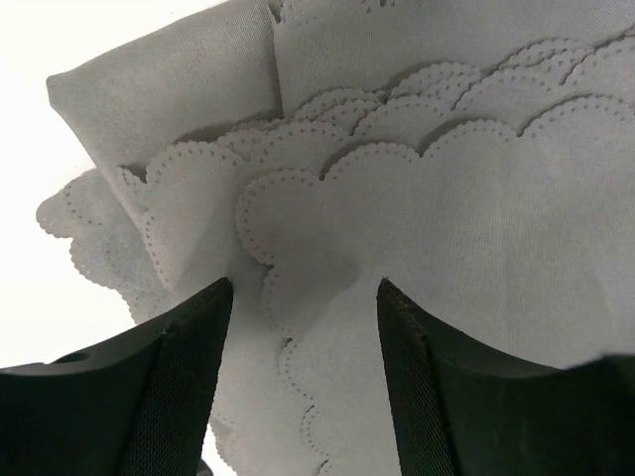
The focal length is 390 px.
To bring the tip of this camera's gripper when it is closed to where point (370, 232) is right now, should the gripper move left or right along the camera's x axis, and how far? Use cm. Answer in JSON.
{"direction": "right", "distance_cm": 2.6}

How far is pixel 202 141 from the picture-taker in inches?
5.32

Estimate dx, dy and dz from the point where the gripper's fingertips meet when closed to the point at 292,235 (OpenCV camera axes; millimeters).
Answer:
(-3, -19, -3)

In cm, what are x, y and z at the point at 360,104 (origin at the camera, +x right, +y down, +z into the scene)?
(1.5, -4.6, 13.1)

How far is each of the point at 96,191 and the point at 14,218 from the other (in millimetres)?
47

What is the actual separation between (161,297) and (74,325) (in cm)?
5.9

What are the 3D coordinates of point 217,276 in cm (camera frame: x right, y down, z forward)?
(-3.9, 1.4, 15.4)

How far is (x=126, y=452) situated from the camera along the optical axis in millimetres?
70

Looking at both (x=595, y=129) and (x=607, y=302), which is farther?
(x=607, y=302)

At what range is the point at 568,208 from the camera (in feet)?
0.476

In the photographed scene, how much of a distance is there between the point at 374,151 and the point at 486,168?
0.136 ft

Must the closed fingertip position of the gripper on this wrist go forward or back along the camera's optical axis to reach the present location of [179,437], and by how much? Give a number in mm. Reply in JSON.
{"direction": "back", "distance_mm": 57}

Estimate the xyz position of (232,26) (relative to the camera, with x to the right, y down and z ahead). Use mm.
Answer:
(-27, -70, 125)

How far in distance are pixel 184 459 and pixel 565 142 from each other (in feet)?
0.506

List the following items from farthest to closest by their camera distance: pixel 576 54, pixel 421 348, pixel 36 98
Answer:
pixel 36 98
pixel 576 54
pixel 421 348

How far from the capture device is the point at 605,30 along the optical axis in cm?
12.1

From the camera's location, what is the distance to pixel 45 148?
0.153m

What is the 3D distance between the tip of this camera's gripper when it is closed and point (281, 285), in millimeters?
10

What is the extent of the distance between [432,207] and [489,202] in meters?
0.022

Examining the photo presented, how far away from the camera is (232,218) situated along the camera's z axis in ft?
0.476

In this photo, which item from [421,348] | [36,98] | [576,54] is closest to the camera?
[421,348]

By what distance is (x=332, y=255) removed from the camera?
0.491 feet

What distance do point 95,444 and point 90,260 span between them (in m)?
0.122

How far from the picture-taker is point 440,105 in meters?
0.130

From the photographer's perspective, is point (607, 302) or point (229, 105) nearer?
point (229, 105)

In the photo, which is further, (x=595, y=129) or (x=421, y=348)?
(x=595, y=129)

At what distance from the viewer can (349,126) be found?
134mm
